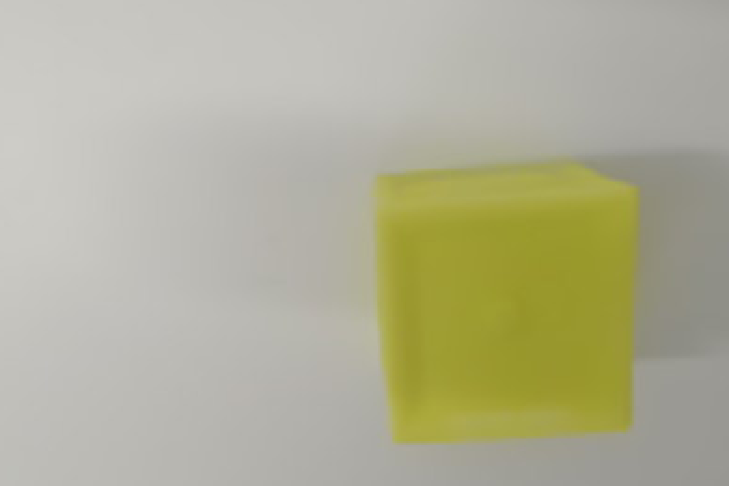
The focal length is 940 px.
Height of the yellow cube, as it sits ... 2 inches
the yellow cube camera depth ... 8 inches
